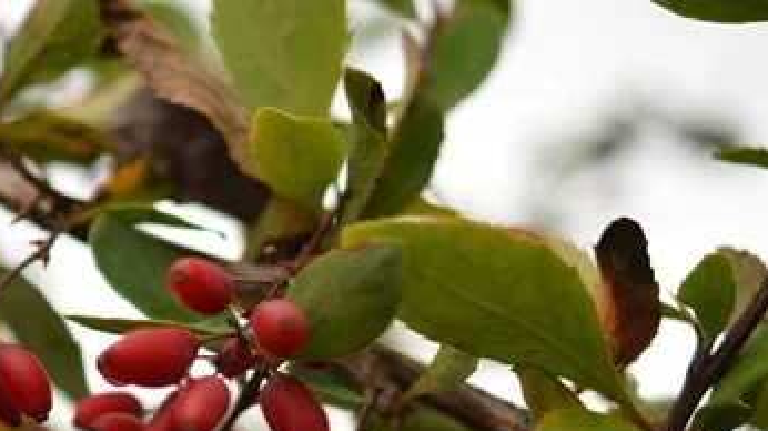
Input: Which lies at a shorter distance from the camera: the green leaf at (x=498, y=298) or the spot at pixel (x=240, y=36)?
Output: The green leaf at (x=498, y=298).
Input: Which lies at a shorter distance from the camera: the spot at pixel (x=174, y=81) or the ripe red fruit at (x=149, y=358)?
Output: The ripe red fruit at (x=149, y=358).
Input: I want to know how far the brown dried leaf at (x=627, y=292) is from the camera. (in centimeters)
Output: 23.9 cm.
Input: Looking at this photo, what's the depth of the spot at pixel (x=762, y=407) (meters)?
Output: 0.241 m.
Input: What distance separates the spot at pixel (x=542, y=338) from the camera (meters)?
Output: 0.224 m.
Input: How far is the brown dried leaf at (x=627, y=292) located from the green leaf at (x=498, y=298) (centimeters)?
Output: 2.8 cm.
